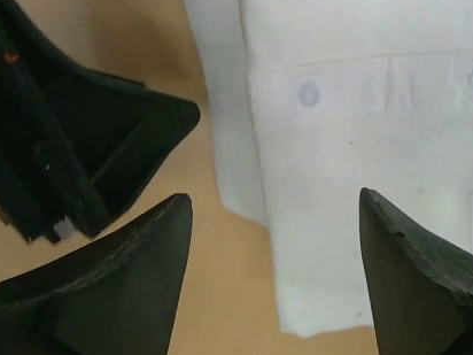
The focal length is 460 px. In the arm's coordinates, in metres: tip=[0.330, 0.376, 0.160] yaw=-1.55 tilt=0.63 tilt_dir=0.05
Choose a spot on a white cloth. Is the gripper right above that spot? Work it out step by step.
White cloth: at (432, 7)
Where the gripper would land: (285, 135)
Gap right in the image: about 0.074 m
Gap up in the image: about 0.065 m
Image right, in the arm's axes = (cos(yaw), sin(yaw)) = (cos(-1.55), sin(-1.55)) = (0.021, -1.000)
Image up, in the arm's axes = (-sin(yaw), cos(yaw)) = (1.000, 0.021)
Move = gap right * image right + gap up * image up = 0.074 * (0.021, -1.000) + 0.065 * (1.000, 0.021) = (0.067, -0.073) m
Goal = tip + move = (0.330, 0.376) + (0.067, -0.073) = (0.397, 0.303) m
Length of the move = sqrt(0.067^2 + (-0.073)^2) = 0.099 m
Lined up (within 0.02 m)? 0.099 >= 0.02, so no
